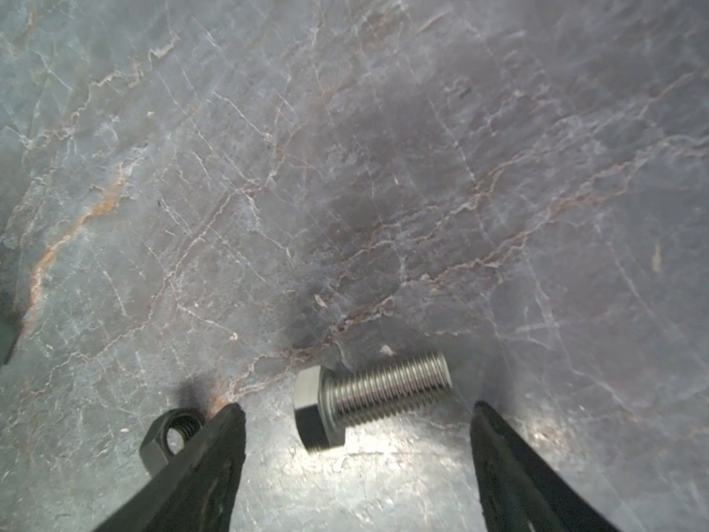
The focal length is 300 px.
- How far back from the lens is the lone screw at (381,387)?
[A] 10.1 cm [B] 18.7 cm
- A
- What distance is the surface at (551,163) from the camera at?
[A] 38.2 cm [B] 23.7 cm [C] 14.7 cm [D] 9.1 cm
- D
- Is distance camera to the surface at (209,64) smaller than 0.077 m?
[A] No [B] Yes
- A
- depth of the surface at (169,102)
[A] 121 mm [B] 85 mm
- A
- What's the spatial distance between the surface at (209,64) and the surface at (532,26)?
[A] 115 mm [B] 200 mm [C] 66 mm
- A
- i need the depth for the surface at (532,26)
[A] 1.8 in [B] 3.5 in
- B
